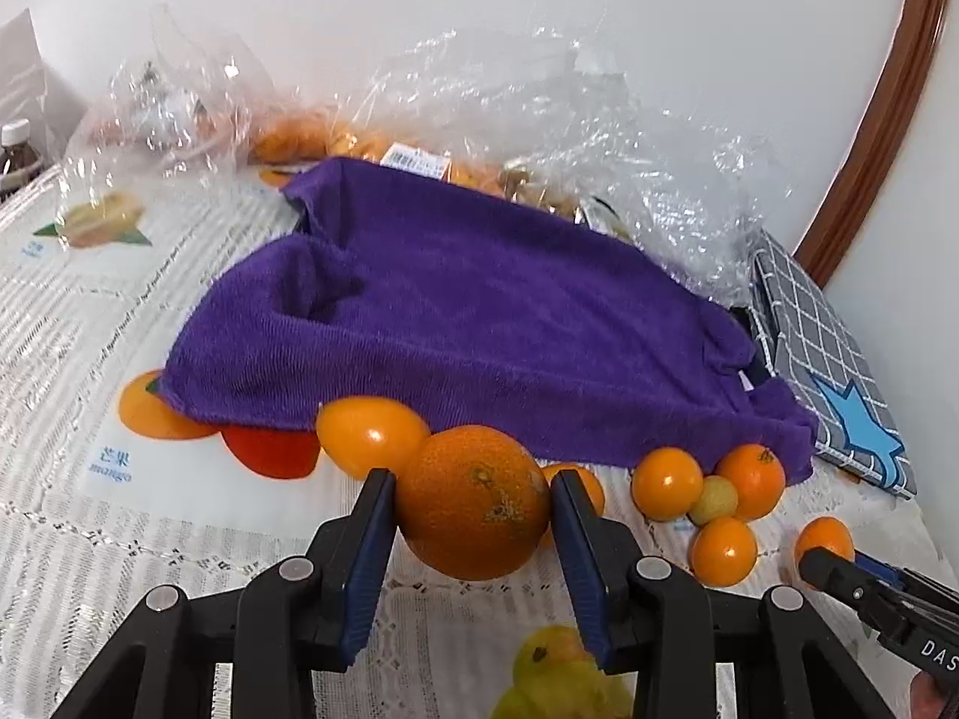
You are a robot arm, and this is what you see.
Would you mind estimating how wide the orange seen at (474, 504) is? 3.8 cm
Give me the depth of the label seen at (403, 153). 37.6 cm
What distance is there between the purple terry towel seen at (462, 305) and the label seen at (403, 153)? 19.7 cm
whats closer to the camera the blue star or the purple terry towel the purple terry towel
